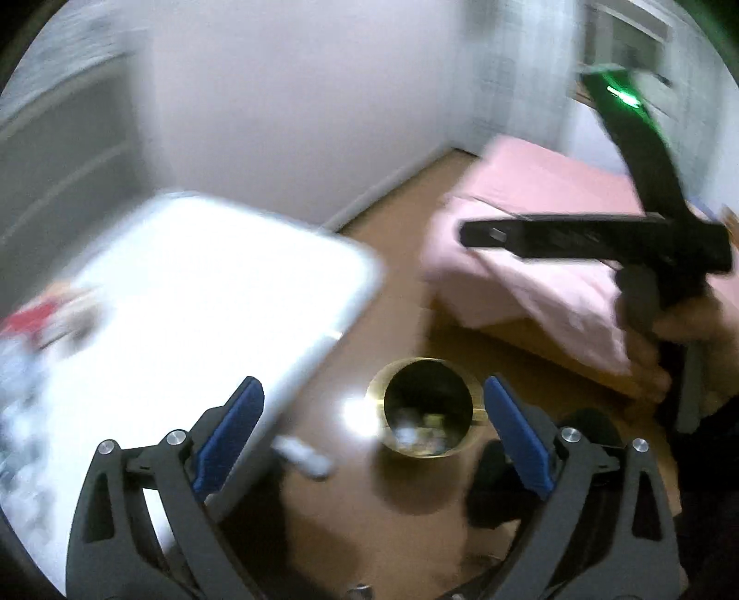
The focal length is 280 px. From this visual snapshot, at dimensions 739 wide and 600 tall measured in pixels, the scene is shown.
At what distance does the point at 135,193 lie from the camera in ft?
1.412

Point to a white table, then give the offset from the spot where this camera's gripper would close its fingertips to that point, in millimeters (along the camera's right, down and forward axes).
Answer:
(208,300), offset (-145, -33, 101)

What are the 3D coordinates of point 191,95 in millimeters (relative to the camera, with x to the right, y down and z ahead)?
(-427, -490, 456)

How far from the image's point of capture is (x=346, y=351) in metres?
0.985

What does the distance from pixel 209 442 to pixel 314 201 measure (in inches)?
45.12

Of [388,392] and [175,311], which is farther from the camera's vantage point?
[388,392]

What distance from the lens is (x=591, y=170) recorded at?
1.497m

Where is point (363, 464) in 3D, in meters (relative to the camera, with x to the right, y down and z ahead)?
(-0.014, 0.466, 0.715)

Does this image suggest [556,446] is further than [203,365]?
No

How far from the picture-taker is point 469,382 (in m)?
0.642

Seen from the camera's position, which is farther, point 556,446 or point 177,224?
point 177,224

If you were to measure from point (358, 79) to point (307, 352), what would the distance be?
1230 mm

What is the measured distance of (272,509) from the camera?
1.948 ft

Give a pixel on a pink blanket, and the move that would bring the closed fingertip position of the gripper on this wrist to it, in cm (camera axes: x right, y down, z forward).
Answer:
(539,184), offset (78.5, -56.1, 94.3)

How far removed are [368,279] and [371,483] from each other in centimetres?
67.6

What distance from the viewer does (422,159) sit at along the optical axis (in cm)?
198.0

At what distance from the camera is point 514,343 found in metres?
0.805

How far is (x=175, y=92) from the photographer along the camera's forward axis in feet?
1.355

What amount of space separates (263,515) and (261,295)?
0.711 m
